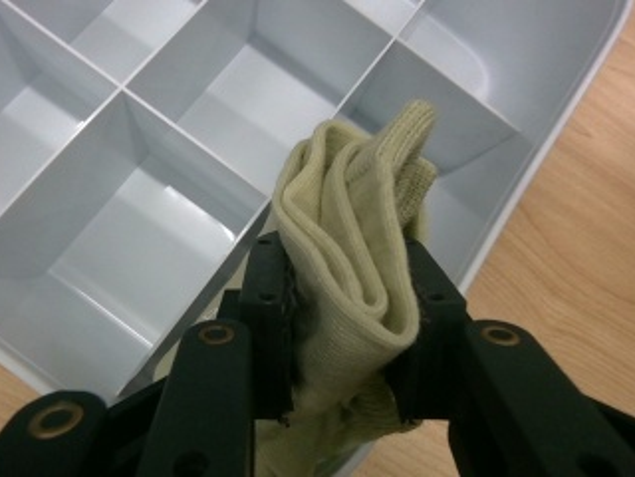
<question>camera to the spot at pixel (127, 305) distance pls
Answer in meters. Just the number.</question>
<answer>0.177</answer>
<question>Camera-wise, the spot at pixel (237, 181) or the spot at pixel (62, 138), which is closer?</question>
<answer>spot at pixel (237, 181)</answer>
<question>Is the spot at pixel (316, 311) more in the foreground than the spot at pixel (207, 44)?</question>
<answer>yes</answer>
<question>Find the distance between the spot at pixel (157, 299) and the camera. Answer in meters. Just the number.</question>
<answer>0.180</answer>
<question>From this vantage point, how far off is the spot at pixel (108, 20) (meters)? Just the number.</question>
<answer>0.199</answer>
